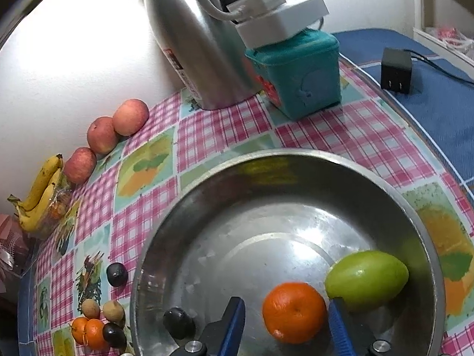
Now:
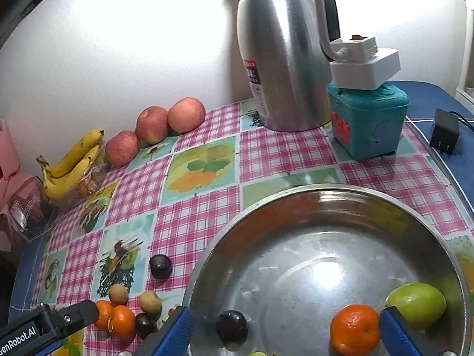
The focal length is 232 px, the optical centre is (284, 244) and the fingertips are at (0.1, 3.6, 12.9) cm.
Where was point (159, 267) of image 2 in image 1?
[115, 275]
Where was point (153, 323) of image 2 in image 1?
[119, 330]
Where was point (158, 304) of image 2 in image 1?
[119, 311]
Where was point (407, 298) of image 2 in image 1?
[353, 271]
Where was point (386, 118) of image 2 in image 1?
[311, 67]
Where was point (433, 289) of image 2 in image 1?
[387, 255]
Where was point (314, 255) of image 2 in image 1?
[249, 234]
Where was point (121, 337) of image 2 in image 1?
[99, 349]
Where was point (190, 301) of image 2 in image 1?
[135, 306]
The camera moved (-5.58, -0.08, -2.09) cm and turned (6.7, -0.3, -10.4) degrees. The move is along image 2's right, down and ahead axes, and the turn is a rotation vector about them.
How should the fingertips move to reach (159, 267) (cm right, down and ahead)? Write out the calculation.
In image 1: (115, 275)
Lens distortion: too large to triangulate
Depth by eye ≈ 21.7 cm
Right of the camera ≈ -13.2 cm
Down from the camera ≈ 2.4 cm
Offset = (right, down, depth) - fingertips = (-13.2, 2.4, 21.7) - (0.1, 3.6, 12.9) = (-13.3, -1.2, 8.8) cm
Between the fingers? no
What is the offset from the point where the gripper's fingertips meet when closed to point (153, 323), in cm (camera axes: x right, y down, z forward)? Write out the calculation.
In image 1: (119, 330)
Lens distortion: too large to triangulate
Depth by eye ≈ 19.3 cm
Right of the camera ≈ -13.0 cm
Down from the camera ≈ 7.8 cm
Offset = (right, down, depth) - fingertips = (-13.0, 7.8, 19.3) - (0.1, 3.6, 12.9) = (-13.1, 4.2, 6.4) cm
Between the fingers? no
